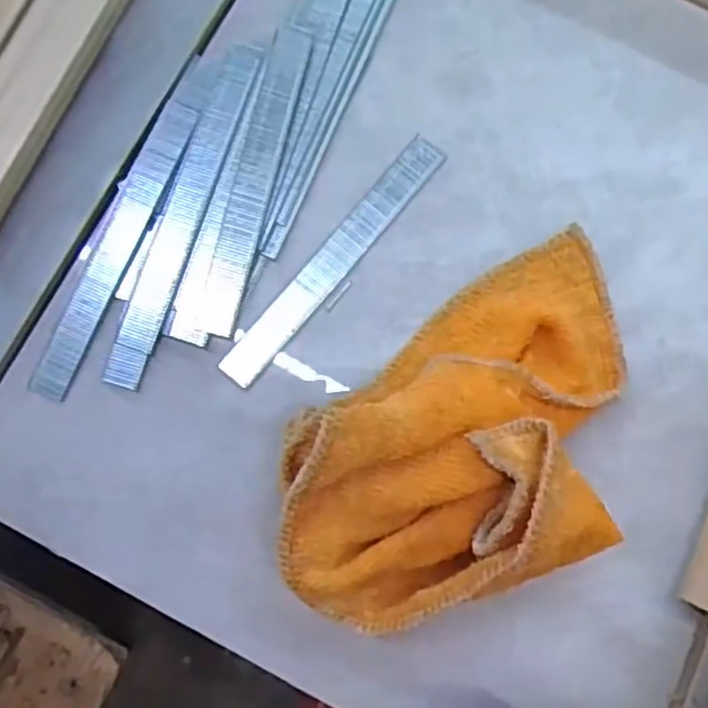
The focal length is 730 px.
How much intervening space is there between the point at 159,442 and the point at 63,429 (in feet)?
0.112

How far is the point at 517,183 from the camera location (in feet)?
0.908

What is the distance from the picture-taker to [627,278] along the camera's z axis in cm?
27.5

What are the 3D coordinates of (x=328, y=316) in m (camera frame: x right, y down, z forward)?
(-0.009, -0.014, 0.269)

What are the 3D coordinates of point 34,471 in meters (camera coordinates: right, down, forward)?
(-0.114, 0.042, 0.260)

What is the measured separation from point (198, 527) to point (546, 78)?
21.4 cm

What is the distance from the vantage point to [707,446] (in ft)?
0.888

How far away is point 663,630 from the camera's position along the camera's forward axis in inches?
10.31

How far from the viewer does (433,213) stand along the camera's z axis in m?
0.275

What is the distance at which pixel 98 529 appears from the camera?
0.260 m

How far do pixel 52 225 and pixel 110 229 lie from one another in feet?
0.081

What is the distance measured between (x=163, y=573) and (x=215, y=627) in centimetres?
2.7

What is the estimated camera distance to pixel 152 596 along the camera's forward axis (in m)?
0.261

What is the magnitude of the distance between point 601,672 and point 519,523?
0.081m

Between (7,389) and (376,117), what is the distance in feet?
0.549

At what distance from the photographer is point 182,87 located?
10.85 inches

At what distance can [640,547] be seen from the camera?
0.265 m

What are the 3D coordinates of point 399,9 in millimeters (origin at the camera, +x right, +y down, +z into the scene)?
(18, -133, 282)
